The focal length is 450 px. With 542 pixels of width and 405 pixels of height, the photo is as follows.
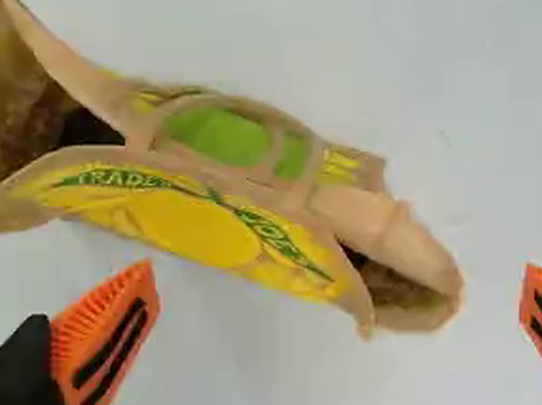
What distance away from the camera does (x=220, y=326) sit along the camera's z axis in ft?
2.24

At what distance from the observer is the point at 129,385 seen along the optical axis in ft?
2.31

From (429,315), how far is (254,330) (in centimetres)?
35.3

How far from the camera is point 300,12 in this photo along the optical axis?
0.65 meters

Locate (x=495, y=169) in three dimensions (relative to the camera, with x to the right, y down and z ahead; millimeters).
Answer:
(334, -50, 634)

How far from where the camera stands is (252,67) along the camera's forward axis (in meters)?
0.66

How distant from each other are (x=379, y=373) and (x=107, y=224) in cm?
44.0

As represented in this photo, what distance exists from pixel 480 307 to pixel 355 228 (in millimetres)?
387

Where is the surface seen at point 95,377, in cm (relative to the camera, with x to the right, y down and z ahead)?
(-5.1, 5.1, 14.5)

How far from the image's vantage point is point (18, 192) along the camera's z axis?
1.315ft

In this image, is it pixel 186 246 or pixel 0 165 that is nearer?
pixel 0 165

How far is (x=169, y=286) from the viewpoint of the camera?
0.69 metres

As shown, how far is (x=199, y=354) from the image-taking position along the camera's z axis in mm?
690

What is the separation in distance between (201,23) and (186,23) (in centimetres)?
2.2

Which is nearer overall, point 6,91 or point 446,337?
point 6,91

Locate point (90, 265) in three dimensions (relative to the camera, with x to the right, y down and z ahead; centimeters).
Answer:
(-25.4, 8.8, 69.5)

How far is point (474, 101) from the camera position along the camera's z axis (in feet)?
2.08

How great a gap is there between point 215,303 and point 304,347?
0.473 feet

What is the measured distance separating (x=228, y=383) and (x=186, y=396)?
62mm

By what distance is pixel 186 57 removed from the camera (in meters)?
0.67

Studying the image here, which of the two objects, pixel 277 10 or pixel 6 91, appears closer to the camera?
pixel 6 91
